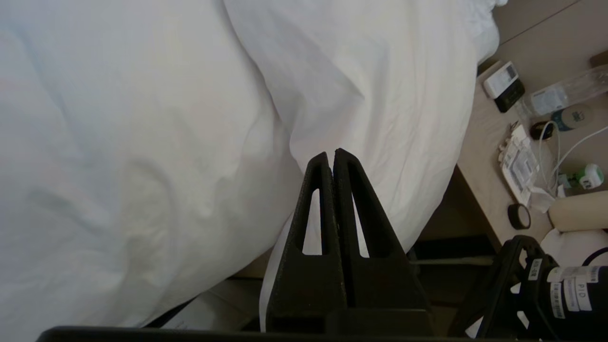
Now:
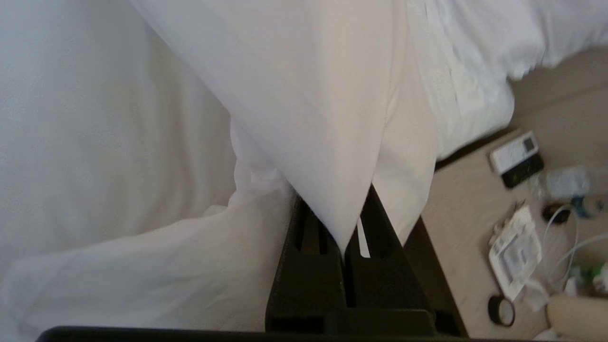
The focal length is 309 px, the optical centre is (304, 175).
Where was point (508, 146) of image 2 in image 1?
[496, 74]
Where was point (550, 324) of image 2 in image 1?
[553, 225]
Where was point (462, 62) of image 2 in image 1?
out of view
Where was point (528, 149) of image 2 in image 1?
[511, 76]
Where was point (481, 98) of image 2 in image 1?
[477, 25]
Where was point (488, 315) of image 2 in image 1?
[509, 222]
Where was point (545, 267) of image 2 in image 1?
[543, 176]
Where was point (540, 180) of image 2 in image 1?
[525, 102]
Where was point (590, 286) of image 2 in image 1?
[578, 187]
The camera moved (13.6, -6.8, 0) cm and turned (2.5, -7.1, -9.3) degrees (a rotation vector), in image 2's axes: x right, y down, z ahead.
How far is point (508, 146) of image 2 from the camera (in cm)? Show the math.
In image 1: (496, 74)
Lens distortion: small
With the camera's turn undone = (496, 74) rotated by (-2.5, 7.1, 9.3) degrees = (565, 118)
Disparity in x = 565 - 508 = 57 px
Pixels from centre = 565 - 304 = 261 px
Depth = (focal length * move right - pixels from centre * move ahead) / disparity = (309 * 13.6 - 261 * 0) / 57 = (4202.4 - 0) / 57 = 4202.4 / 57 = 73.7 cm
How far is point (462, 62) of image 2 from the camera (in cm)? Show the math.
In image 1: out of view, so can't triangulate
Depth: about 59.1 cm
